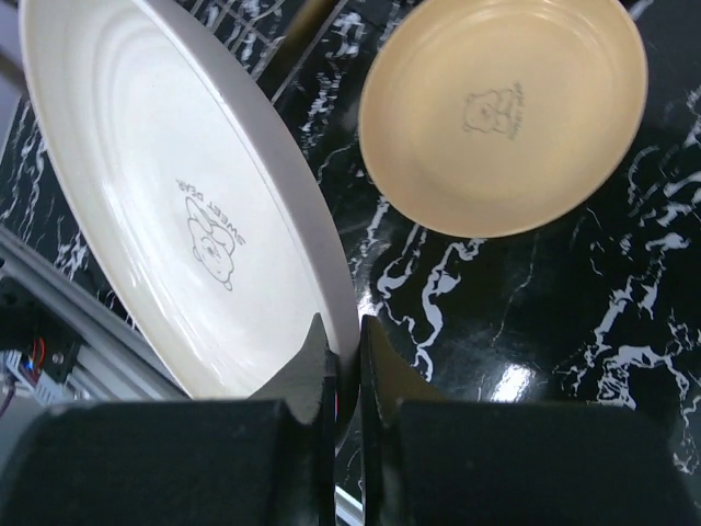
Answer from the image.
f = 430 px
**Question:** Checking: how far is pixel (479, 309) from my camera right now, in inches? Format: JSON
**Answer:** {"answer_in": 13.0}

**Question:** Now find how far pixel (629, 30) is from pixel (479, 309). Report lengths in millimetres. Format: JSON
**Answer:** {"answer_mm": 208}

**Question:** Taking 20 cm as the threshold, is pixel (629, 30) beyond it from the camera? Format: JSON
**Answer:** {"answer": true}

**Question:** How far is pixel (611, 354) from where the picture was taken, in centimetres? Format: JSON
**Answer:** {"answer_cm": 28.9}

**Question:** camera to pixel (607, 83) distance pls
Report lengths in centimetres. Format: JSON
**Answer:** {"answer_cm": 28.7}

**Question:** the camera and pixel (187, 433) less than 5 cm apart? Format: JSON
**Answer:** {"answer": true}

